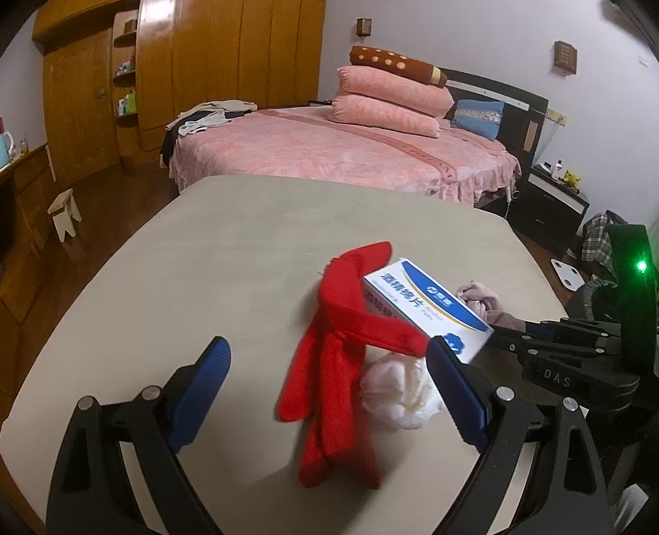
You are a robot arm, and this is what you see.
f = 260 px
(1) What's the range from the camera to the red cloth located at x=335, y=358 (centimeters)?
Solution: 14.9
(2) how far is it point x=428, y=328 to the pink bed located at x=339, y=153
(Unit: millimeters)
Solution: 710
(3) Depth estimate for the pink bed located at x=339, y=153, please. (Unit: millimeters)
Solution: 758
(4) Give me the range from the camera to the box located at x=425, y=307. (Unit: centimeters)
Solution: 18.5
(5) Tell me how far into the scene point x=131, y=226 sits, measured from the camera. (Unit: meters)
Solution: 1.280
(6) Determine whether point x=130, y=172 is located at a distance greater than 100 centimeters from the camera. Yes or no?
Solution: yes
